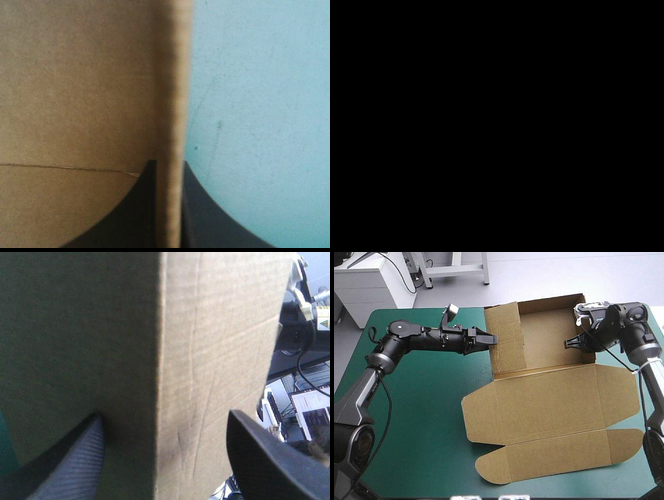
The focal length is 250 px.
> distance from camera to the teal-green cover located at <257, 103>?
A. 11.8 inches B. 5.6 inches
A
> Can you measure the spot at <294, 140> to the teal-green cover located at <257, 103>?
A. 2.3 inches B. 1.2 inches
A
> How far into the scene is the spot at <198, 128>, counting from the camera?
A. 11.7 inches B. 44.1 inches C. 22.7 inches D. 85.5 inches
A
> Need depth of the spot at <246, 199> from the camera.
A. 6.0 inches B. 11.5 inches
B
